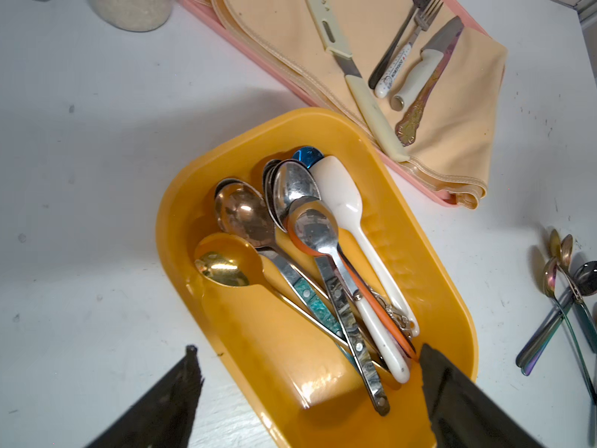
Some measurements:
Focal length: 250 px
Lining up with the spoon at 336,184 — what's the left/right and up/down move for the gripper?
Before approaching the spoon at 336,184, the arm must first move 2.3 cm right and 1.3 cm up.
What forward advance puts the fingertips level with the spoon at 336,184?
The approach-axis offset between the TCP and the spoon at 336,184 is 15.0 cm.
